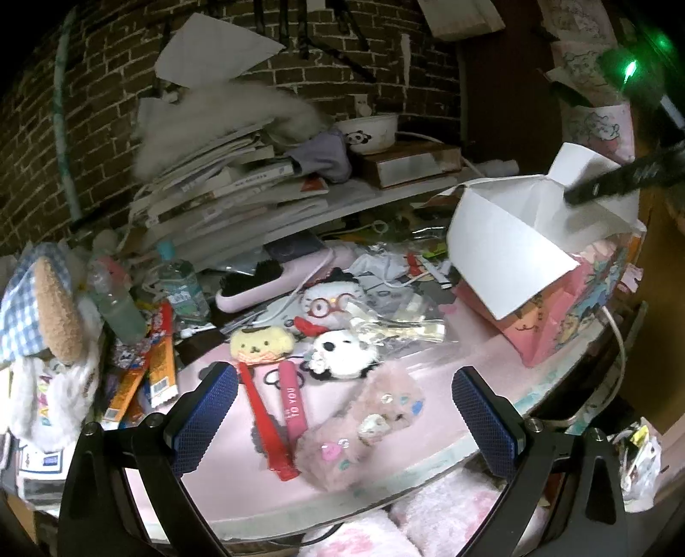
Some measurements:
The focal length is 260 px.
Q: In the actual world, the yellow plush near 261,343 is how far from the pink hairbrush near 266,283? [centimeters] Reply in plain English.
A: I get 9.7 cm.
Q: In the actual world, the panda bowl near 370,133 is how far from the fluffy pink pouch near 364,429? [centimeters] Reply in plain English.
A: I get 39.2 cm.
Q: In the actual world, the pink strap near 290,399 is how far from the pink table near 428,429? [centimeters] Reply in plain English.
A: I get 11.4 cm.
Q: In the actual world, point 295,156 is how far from the red strap near 263,422? [centimeters] Reply in plain English.
A: I get 35.0 cm.
Q: In the actual world, point 503,172 is how far from the panda plush near 345,354? [centimeters] Reply in plain English.
A: I get 52.0 cm.
